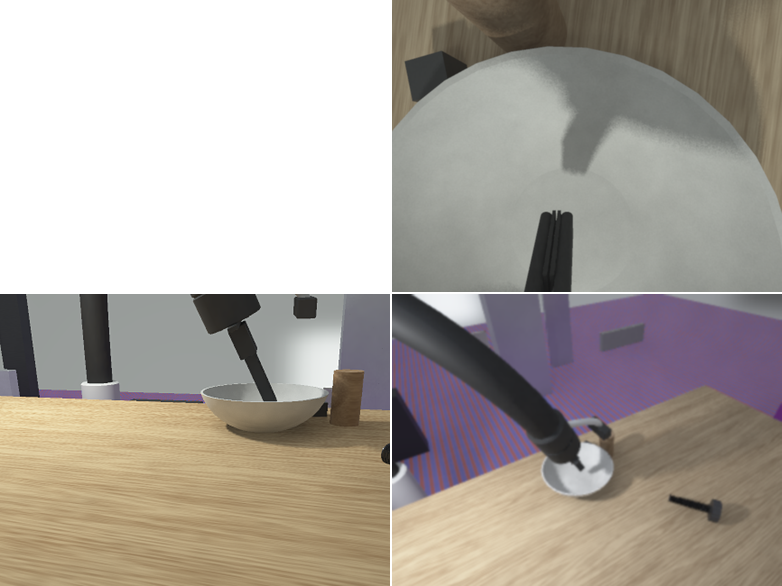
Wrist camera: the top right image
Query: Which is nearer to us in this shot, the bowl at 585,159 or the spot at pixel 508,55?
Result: The spot at pixel 508,55.
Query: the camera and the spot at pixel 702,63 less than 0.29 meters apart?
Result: Yes.
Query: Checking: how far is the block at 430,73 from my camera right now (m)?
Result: 0.133 meters.
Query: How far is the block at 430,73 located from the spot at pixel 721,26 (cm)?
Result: 16.2 centimeters.
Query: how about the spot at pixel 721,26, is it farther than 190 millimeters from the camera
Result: No.
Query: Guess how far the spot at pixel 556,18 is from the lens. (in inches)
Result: 4.9 inches.
